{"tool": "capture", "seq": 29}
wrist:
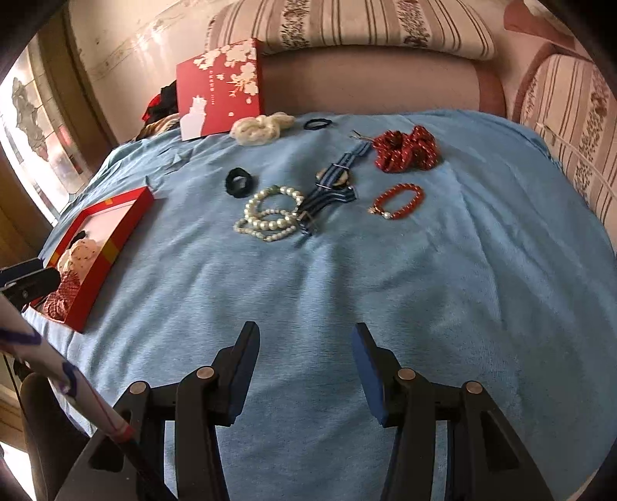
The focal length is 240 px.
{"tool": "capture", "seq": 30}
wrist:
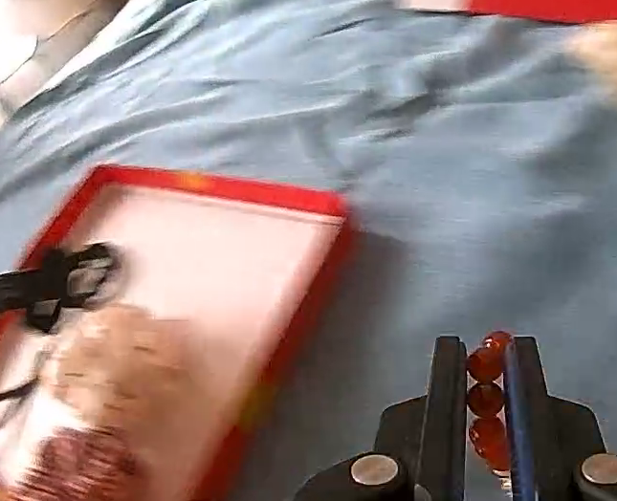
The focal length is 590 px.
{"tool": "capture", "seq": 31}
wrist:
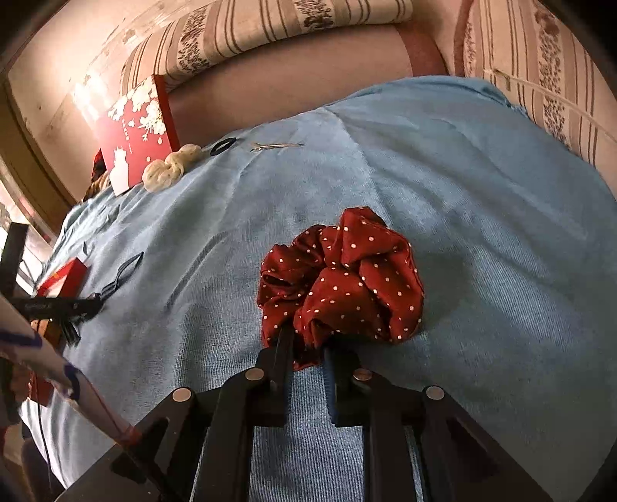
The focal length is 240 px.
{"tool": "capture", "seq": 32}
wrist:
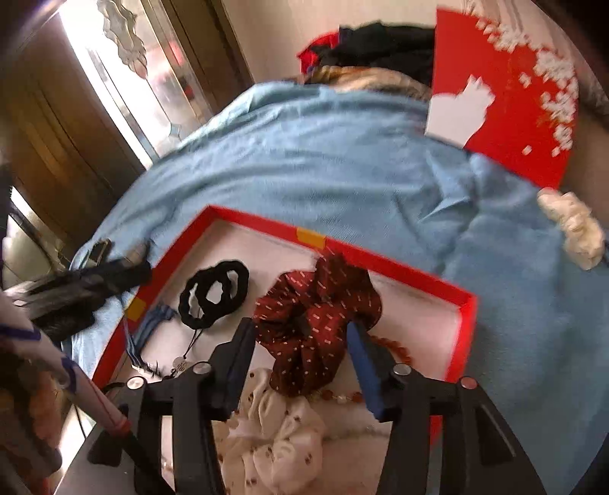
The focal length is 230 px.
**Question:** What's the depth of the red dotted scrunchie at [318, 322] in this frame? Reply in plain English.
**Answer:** 133 millimeters or so.

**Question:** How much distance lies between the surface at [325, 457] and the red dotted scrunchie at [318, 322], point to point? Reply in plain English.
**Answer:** Approximately 94 millimeters.

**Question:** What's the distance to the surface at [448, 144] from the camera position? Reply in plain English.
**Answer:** I'd say 263 millimeters.

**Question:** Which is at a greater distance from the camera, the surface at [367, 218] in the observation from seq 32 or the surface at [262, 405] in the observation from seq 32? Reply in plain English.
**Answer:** Looks like the surface at [367, 218] in the observation from seq 32.

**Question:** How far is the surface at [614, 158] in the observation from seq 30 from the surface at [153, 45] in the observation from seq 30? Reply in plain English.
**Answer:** I'd say 573 millimeters.

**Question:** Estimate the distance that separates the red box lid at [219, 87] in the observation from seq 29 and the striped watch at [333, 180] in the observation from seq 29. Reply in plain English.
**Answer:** Around 417 millimeters.

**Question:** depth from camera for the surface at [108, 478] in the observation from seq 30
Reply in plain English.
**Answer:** It's about 268 millimeters away.

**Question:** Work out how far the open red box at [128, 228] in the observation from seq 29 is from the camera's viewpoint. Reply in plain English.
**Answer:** Depth: 281 millimeters.

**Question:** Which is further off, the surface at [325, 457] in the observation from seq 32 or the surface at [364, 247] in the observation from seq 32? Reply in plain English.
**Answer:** The surface at [364, 247] in the observation from seq 32, it's more distant.

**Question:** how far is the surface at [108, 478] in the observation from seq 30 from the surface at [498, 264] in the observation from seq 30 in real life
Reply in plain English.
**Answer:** About 235 millimeters apart.

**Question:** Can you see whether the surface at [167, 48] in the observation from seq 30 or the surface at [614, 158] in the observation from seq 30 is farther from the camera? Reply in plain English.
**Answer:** Looks like the surface at [167, 48] in the observation from seq 30.

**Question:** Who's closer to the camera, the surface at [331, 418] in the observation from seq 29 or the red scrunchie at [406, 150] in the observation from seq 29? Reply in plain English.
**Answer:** The surface at [331, 418] in the observation from seq 29 is in front.

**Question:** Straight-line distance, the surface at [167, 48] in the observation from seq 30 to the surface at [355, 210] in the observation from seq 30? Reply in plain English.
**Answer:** Around 418 millimeters, point to point.

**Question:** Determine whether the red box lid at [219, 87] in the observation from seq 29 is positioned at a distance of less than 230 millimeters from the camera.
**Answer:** nope

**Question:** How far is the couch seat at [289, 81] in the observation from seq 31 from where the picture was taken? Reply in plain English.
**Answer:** Maybe 386 millimeters.

